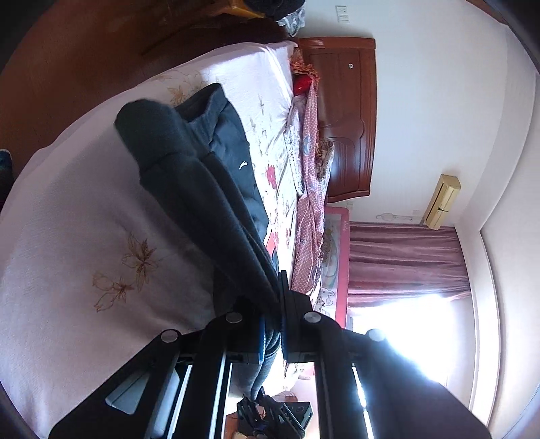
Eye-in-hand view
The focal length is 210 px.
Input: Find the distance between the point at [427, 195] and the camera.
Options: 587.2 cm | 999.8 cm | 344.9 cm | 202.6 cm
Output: 202.6 cm
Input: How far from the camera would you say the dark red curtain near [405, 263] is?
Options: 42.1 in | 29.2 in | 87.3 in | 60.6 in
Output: 87.3 in
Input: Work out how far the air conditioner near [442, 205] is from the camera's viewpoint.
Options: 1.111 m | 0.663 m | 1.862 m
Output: 1.862 m
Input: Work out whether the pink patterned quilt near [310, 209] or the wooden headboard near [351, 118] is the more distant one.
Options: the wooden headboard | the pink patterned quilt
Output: the wooden headboard
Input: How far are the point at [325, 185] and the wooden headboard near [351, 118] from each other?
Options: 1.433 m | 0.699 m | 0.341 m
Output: 0.699 m
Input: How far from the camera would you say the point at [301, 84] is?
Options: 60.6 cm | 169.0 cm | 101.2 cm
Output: 101.2 cm
